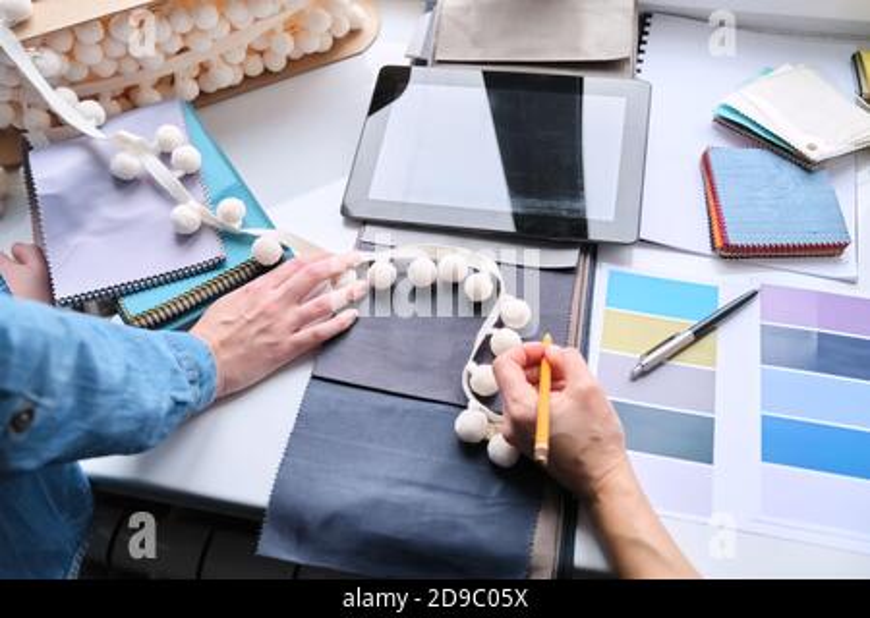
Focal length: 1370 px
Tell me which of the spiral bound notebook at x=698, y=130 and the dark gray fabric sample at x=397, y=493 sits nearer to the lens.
the dark gray fabric sample

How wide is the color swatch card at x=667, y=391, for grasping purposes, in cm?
~8.0cm

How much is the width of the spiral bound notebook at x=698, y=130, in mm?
~194mm

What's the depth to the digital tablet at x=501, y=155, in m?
~1.150m

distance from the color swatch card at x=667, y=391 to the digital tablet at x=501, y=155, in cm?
~25.6cm

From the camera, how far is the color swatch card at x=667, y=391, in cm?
~102.7cm

